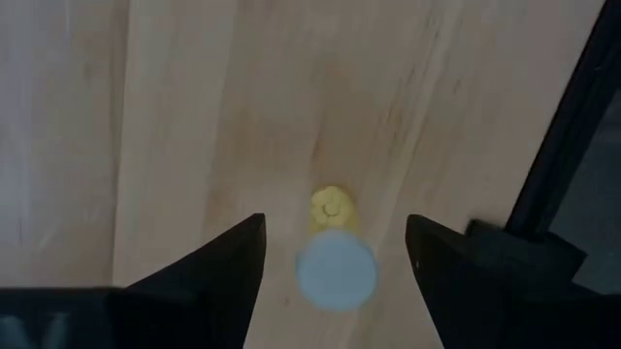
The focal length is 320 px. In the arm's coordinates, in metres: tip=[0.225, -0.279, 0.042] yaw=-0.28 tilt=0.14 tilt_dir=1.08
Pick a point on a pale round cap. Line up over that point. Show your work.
Pale round cap: at (334, 266)
Going straight down, the gripper lands at: (341, 232)
Gap right in the image: about -0.003 m
Gap up in the image: about -0.006 m
Image right, in the arm's axes = (cos(yaw), sin(yaw)) = (cos(-0.28), sin(-0.28)) = (0.961, -0.276)
Image up, in the arm's axes = (-sin(yaw), cos(yaw)) = (0.276, 0.961)
Move = gap right * image right + gap up * image up = -0.003 * (0.961, -0.276) + (-0.006) * (0.276, 0.961) = (-0.005, -0.005) m
New position = tip + move = (0.225, -0.279) + (-0.005, -0.005) = (0.220, -0.284) m
Length of the move = sqrt((-0.005)^2 + (-0.005)^2) = 0.007 m
Lined up already (within 0.02 m)? 0.007 < 0.02, so yes
